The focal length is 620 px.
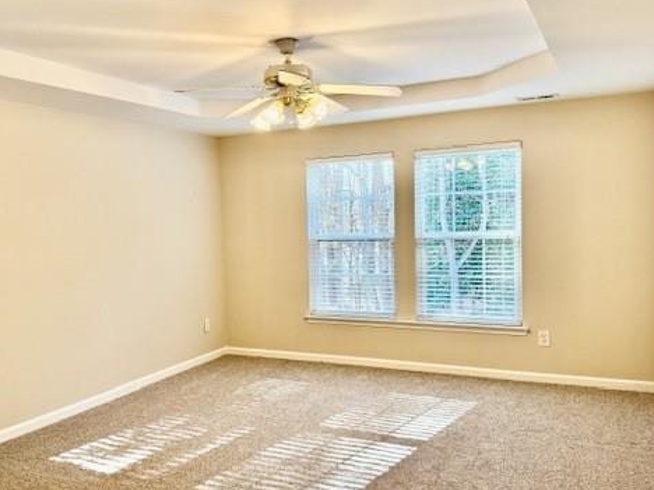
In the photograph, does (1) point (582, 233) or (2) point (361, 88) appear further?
(1) point (582, 233)

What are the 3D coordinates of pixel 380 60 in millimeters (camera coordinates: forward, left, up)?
(4093, -348, 1208)

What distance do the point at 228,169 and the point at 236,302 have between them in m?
1.37

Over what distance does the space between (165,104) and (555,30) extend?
9.52ft

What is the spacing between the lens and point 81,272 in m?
4.58

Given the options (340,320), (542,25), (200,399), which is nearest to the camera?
(542,25)

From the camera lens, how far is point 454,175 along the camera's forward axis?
537 cm

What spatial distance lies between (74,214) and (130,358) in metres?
1.32

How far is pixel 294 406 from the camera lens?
15.1ft

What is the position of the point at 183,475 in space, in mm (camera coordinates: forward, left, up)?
(3376, 793, -1275)

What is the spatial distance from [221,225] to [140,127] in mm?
1493

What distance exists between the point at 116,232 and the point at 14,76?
1.67m

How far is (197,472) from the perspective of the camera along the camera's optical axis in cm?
342

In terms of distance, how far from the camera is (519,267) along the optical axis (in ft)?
17.0

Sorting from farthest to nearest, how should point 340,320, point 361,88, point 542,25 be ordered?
1. point 340,320
2. point 361,88
3. point 542,25

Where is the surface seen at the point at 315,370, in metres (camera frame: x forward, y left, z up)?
(5.68, 0.11, -1.15)

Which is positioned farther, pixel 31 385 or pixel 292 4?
pixel 31 385

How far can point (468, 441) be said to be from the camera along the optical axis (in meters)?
3.86

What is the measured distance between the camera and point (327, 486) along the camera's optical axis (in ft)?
10.6

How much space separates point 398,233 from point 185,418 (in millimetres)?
2472

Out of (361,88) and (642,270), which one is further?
(642,270)

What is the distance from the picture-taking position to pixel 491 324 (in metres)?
5.30

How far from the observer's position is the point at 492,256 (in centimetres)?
528
